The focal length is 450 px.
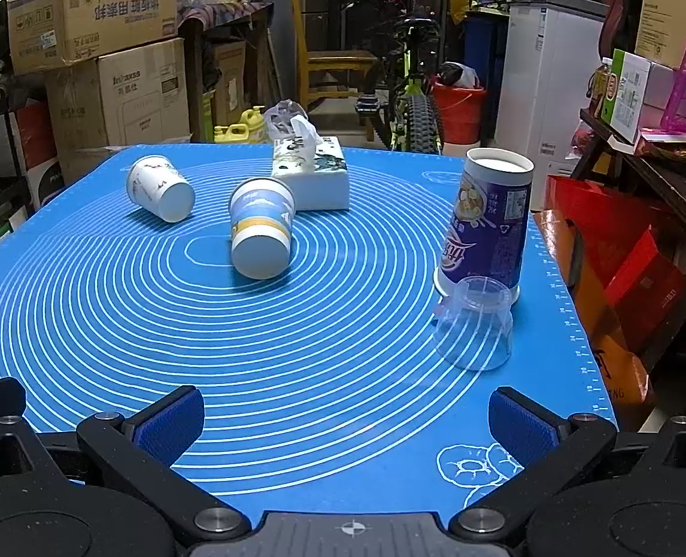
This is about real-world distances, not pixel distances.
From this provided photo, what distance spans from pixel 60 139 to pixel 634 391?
1.488m

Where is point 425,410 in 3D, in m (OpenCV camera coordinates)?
(0.053, 0.086, 0.280)

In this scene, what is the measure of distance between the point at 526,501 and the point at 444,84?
2.277 m

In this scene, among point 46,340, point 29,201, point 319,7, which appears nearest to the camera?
point 46,340

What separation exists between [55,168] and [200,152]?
30.36 inches

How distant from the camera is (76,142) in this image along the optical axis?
3.421 feet

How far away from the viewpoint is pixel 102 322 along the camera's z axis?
13.64 inches

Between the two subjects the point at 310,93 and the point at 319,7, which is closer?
the point at 310,93

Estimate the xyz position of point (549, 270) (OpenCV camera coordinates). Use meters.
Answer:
(0.210, -0.009, 0.420)

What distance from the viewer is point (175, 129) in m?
1.285

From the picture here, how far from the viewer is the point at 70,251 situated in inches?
17.39

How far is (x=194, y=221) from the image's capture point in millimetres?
495

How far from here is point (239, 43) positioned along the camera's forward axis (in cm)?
163.7

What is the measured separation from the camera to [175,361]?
31.3cm

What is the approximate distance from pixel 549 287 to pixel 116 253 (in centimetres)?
44.3

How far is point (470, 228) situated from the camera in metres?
0.341

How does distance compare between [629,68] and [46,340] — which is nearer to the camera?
[46,340]

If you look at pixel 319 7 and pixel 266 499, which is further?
pixel 319 7

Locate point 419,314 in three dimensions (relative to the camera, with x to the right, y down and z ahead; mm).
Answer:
(63, 29, 363)

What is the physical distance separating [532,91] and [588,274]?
3.082 ft

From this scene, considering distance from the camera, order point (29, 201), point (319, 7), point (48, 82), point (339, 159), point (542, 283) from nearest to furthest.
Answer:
1. point (542, 283)
2. point (339, 159)
3. point (48, 82)
4. point (29, 201)
5. point (319, 7)

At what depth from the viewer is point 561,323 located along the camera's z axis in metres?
0.352

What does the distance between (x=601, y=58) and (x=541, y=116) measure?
33.0cm
